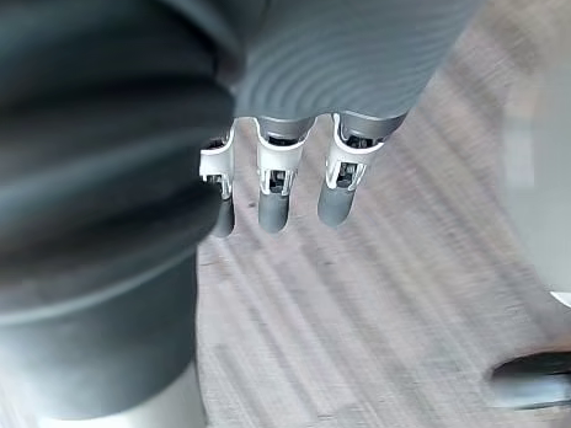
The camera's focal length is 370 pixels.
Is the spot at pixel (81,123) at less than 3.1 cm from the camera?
no
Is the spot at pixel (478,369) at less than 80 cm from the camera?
yes
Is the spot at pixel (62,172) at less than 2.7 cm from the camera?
no
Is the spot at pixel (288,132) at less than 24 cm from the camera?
yes
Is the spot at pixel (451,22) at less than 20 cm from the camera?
yes
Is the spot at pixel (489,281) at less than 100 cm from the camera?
yes
